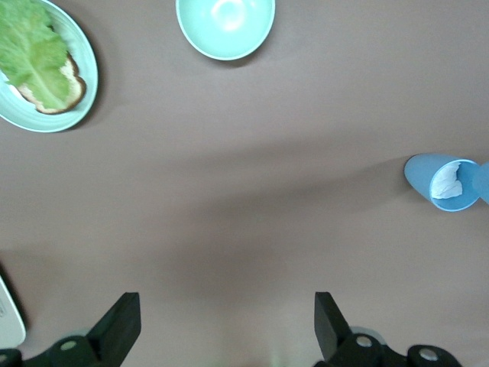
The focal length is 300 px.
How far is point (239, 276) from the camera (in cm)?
59.2
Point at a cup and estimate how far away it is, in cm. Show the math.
Position in the image: (422, 168)
Endpoints: (442, 154), (442, 209)
Apparent size = 209 − 154 = 55 px
Physical size ≈ 8.7 cm
Distance = focal length × physical size ÷ apparent size = 300 × 8.7 ÷ 55 = 47.5 cm
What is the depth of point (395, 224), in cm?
55.4
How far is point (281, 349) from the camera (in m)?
0.650
